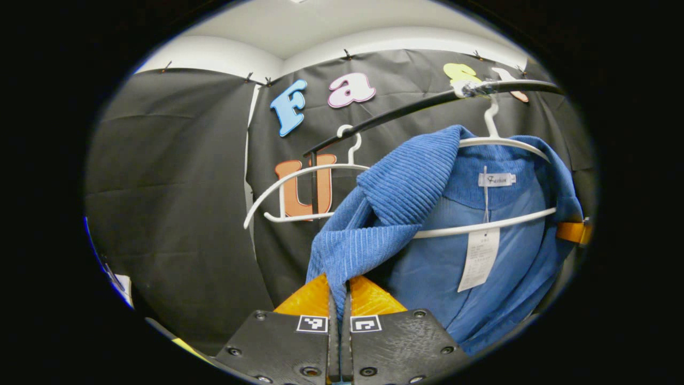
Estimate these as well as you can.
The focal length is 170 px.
Distance from camera: which is greater, pixel (309, 256) or the black rail near (417, 105)?
The more distant is pixel (309, 256).
Give me the range from the camera to pixel (288, 190).
Roughly 687 mm.
how far between pixel (315, 195) and the black rail near (417, 105)
My estimate is 330 mm.
Is pixel (389, 126) in front of pixel (257, 289), as seen from the camera?
yep
